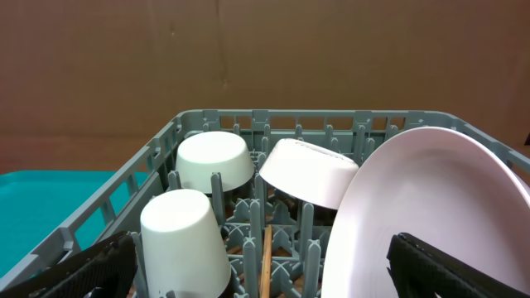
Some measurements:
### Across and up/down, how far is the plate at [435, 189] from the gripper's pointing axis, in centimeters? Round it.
11 cm to the right, 3 cm down

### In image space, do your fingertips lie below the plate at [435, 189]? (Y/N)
Y

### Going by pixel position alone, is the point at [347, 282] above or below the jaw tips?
below

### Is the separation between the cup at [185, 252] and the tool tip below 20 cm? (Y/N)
Y

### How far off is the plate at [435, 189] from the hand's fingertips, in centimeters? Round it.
approximately 14 cm

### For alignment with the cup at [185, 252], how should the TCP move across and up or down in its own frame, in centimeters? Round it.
6 cm to the left, 9 cm down

